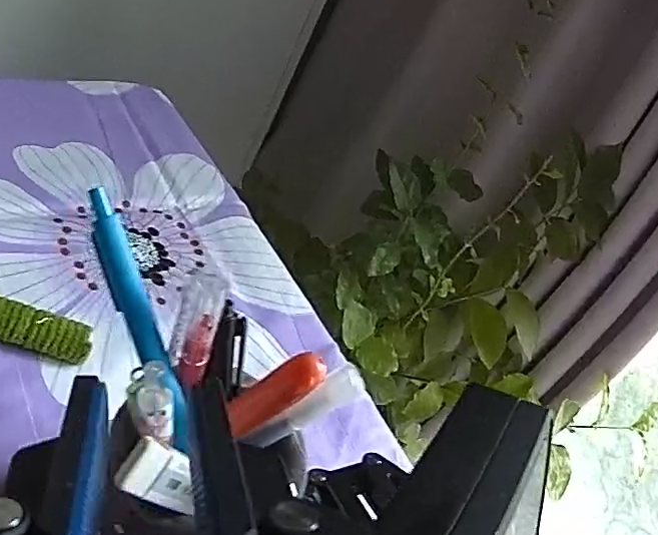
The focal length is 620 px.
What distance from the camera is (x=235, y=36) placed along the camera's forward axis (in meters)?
0.827

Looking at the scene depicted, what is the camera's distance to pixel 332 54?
0.948 m

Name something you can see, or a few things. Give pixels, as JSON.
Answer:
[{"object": "potted plant", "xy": [454, 270]}]

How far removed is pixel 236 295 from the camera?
40.5 cm

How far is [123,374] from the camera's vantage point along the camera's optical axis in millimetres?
316

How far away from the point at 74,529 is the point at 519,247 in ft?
2.256

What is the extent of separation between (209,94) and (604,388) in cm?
68.8

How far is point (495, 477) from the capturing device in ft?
0.480

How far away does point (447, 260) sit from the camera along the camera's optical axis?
69.0 cm

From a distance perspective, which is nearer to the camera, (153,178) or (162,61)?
(153,178)

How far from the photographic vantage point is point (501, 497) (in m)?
0.140

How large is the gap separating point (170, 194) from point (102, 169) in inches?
2.14

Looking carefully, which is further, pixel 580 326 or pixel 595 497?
pixel 595 497

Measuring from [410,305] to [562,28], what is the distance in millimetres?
379

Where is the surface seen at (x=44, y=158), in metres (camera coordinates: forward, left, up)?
(0.404, 0.202, 0.079)

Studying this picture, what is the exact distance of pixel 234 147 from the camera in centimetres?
100.5

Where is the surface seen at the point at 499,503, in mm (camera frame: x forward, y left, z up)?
(139, -44, -56)

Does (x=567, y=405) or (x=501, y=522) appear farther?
(x=567, y=405)
